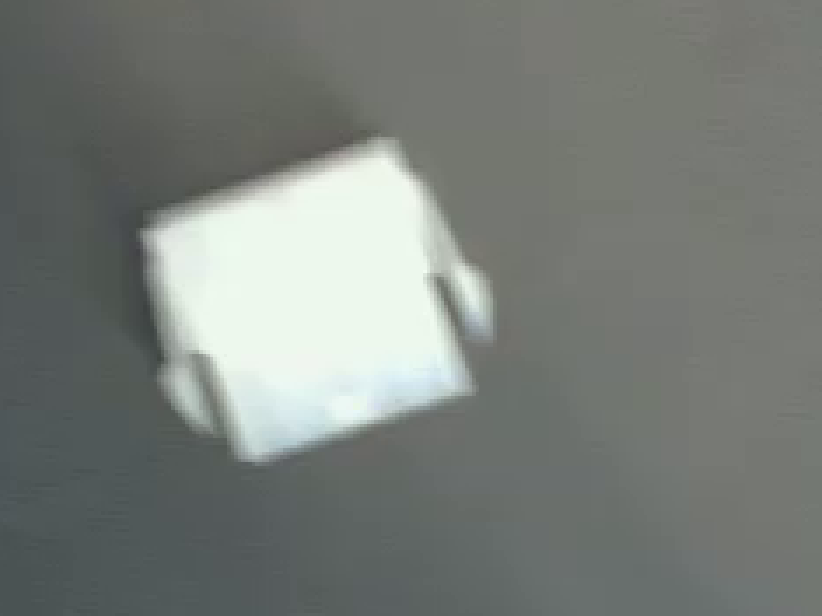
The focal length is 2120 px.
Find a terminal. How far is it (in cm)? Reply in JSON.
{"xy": [306, 306], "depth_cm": 19.8}
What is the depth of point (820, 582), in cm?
21.6
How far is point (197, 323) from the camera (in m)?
0.198
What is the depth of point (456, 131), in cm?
20.6
